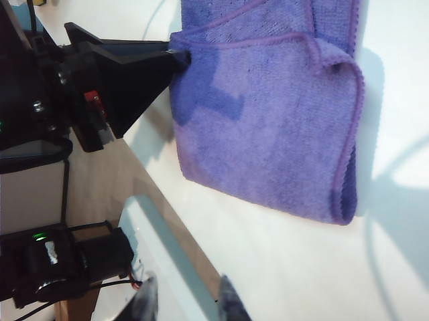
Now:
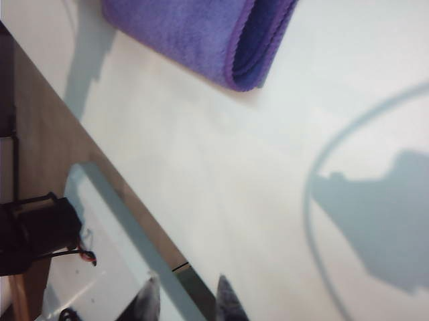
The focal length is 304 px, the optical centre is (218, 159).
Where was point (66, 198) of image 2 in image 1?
[120, 228]
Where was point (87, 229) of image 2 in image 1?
[139, 260]
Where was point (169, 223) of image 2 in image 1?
[222, 263]
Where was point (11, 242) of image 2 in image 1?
[72, 270]
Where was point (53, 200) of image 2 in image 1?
[109, 229]
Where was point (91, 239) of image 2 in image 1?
[142, 270]
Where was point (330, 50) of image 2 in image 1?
[390, 118]
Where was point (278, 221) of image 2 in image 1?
[336, 274]
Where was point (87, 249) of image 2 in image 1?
[138, 279]
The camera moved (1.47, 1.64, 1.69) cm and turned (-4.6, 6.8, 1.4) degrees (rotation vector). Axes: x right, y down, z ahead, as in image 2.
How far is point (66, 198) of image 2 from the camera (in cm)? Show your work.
Match in image 1: (120, 228)
Lens distortion: small
Corrected for the turn = (120, 228) rotated by (4.6, -6.8, -1.4) degrees = (82, 208)
Parallax in x = 82 - 66 = 16 px
Pixels from centre = 82 - 218 = -136 px
Depth = (focal length * move right - pixels from centre * move ahead) / parallax = (304 * 1.47 - (-136) * 1.69) / 16 = (446.88 - (-229.84)) / 16 = 676.72 / 16 = 42.3 cm
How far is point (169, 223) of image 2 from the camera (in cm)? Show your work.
Match in image 1: (222, 263)
Lens distortion: small
Corrected for the turn = (222, 263) rotated by (4.6, -6.8, -1.4) degrees = (188, 237)
Parallax in x = 188 - 169 = 19 px
Pixels from centre = 188 - 218 = -30 px
Depth = (focal length * move right - pixels from centre * move ahead) / parallax = (304 * 1.47 - (-30) * 1.69) / 19 = (446.88 - (-50.7)) / 19 = 497.58 / 19 = 26.2 cm
